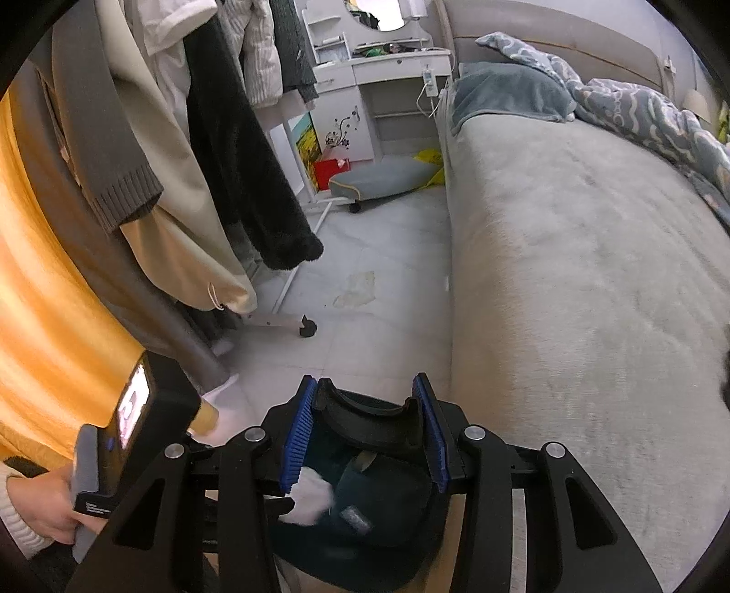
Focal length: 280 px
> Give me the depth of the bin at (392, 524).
approx. 40.5 centimeters
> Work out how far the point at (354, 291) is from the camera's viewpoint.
approx. 85.1 centimeters
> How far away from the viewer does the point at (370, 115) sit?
approx. 131.2 centimeters
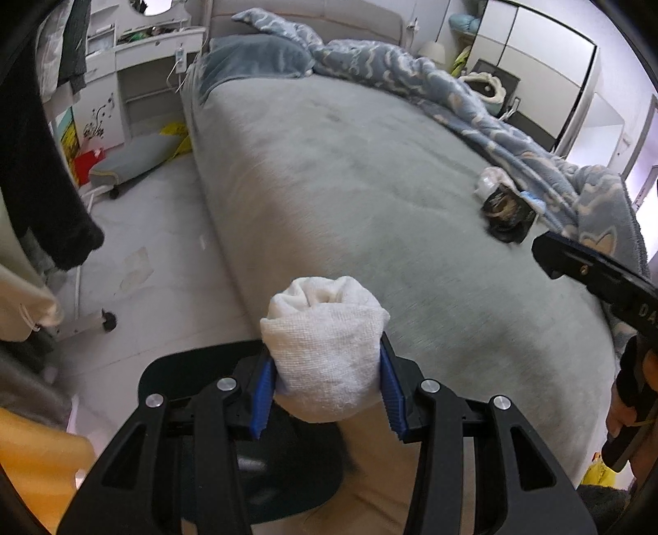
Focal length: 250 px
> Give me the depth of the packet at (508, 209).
approx. 25.2 centimeters
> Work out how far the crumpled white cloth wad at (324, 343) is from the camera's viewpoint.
approx. 9.6 centimeters
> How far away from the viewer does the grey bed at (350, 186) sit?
approx. 26.4 centimeters
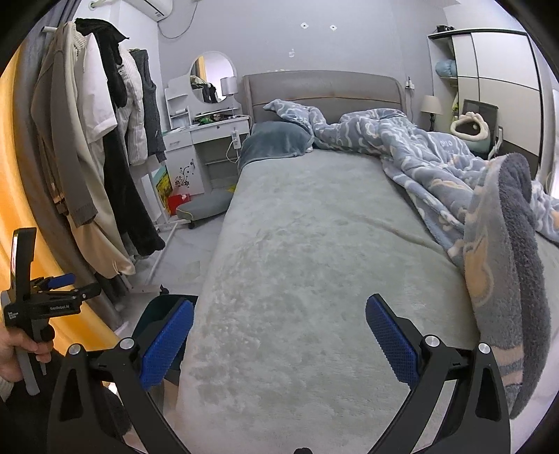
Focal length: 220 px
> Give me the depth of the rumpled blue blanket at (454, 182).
approx. 36.4 centimeters
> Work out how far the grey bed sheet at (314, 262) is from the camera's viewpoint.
approx. 35.4 centimeters
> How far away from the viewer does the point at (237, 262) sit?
approx. 38.5 centimeters
